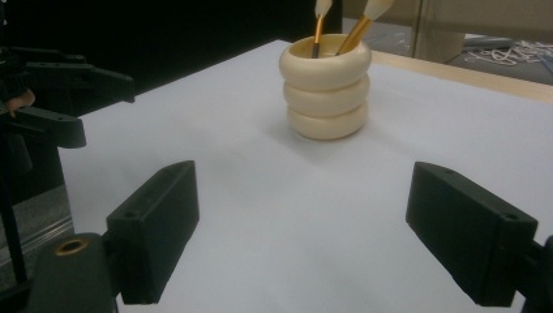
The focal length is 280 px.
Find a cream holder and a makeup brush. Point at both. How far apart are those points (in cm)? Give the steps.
Cream holder: pixel (328, 81), depth ≈ 29.1 cm
Makeup brush: pixel (373, 13), depth ≈ 28.4 cm
Offset across the image ≈ 8.0 cm
Depth offset = 29.1 − 28.4 = 0.7 cm
Distance = √(offset across the image² + depth offset²) = √(8.0² + 0.7²) = 8.0 cm
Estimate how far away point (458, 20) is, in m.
1.47
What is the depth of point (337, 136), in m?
0.33
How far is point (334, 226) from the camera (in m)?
0.25
